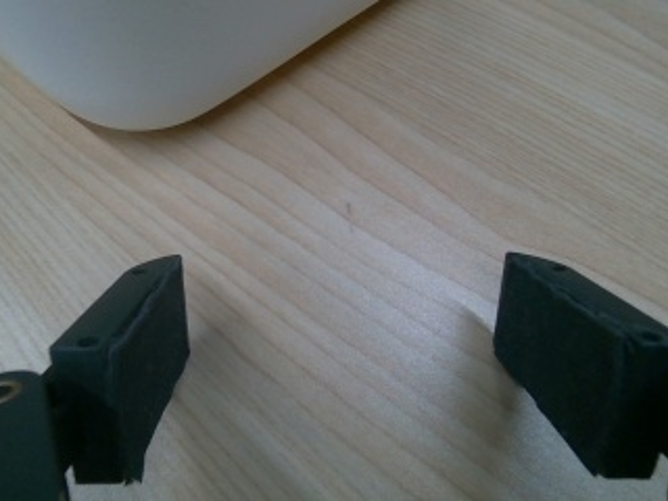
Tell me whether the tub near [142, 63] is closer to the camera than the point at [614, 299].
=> no
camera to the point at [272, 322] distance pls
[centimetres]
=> 11.6 cm from the camera.
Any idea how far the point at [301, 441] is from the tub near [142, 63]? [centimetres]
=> Estimated: 10.2 cm.
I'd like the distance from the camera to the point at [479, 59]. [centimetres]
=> That's 17.1 cm.
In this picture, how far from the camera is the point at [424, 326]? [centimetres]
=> Its depth is about 11.8 cm.
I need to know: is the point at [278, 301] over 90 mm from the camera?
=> yes
